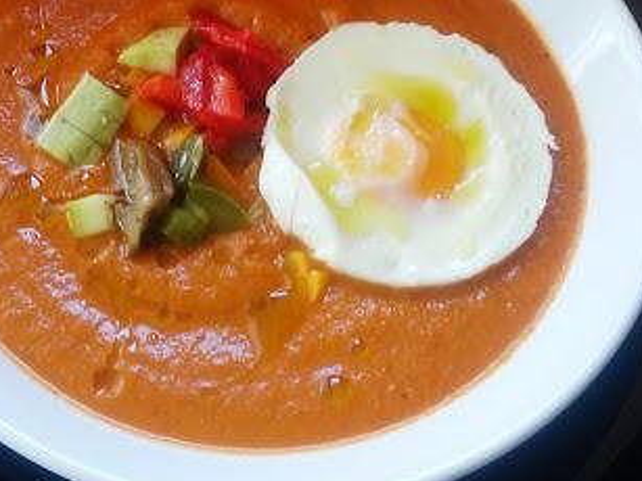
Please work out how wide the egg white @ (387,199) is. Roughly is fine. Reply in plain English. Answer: Side to side, the width of the egg white @ (387,199) is about 8cm.
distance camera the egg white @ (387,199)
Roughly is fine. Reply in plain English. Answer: From where the picture was taken, the egg white @ (387,199) is about 57cm away.
